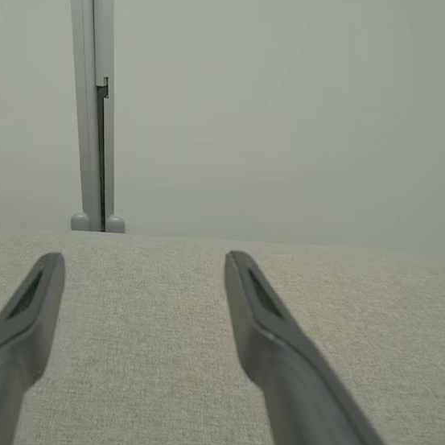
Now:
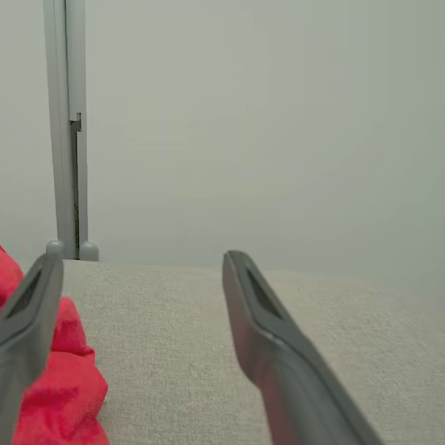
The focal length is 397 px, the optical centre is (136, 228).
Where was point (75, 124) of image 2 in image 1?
[102, 90]
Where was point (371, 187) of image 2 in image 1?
[417, 158]
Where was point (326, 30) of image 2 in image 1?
out of view
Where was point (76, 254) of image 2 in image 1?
[103, 227]
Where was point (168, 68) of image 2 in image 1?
[202, 28]
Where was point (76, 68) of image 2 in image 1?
[103, 30]
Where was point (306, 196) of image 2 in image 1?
[347, 168]
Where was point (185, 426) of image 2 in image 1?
[243, 413]
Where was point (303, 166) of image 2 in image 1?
[345, 135]
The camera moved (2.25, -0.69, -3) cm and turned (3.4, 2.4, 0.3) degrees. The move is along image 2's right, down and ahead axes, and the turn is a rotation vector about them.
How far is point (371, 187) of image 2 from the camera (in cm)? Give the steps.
In image 1: (417, 158)
Lens distortion: too large to triangulate
Depth ≈ 76.9 cm
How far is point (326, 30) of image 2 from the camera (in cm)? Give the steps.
In image 1: out of view, so can't triangulate
Depth ≈ 67.4 cm
